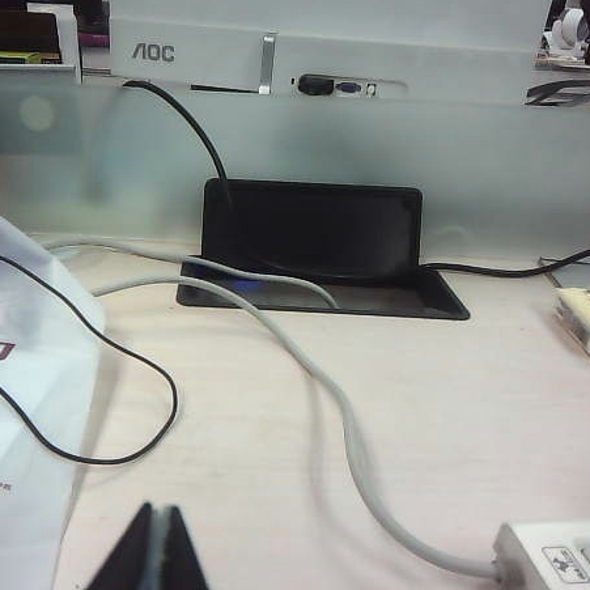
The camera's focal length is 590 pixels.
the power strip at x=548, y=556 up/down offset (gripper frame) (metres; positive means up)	-0.150
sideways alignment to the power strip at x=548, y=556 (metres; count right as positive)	0.151
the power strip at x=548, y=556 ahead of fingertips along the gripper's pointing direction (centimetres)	10.3
